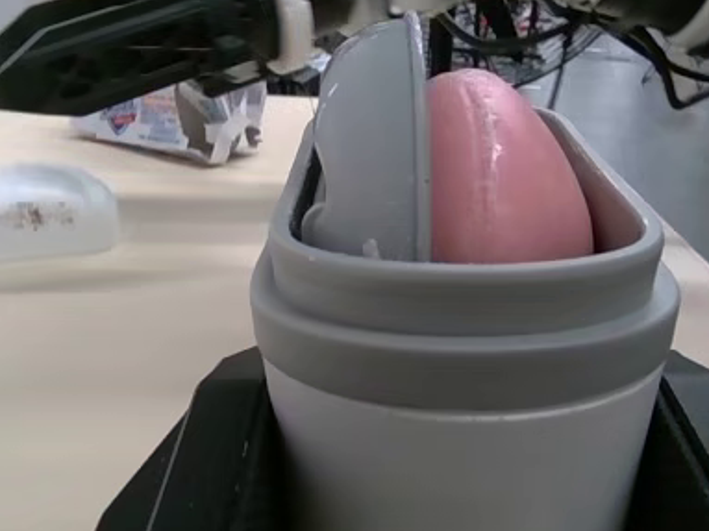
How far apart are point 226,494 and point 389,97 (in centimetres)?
4.1

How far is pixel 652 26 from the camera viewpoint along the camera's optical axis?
0.297 metres

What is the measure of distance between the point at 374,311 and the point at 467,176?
0.019m

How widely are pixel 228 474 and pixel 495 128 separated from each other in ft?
0.140

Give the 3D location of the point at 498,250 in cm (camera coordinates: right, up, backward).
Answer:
(1.4, 0.1, -6.9)

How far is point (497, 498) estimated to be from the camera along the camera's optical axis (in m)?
0.064

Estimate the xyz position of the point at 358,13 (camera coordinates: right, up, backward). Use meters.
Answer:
(0.002, 0.096, -0.283)

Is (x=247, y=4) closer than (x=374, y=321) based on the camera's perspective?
No

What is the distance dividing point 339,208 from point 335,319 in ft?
0.043

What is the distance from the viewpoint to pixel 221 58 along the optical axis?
9.80 inches

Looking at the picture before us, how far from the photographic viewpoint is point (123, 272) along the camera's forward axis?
271mm

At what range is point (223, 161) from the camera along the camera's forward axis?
1.384 ft

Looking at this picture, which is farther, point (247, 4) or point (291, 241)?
point (247, 4)

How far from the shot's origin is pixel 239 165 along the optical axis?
1.364ft

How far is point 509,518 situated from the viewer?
65 mm

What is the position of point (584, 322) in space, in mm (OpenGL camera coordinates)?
(20, -5, -61)

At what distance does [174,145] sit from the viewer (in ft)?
1.403

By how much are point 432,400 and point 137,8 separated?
0.685 ft

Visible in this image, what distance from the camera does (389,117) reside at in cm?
7.2

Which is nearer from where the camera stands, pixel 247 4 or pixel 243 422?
pixel 243 422

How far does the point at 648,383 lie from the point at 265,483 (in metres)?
0.038
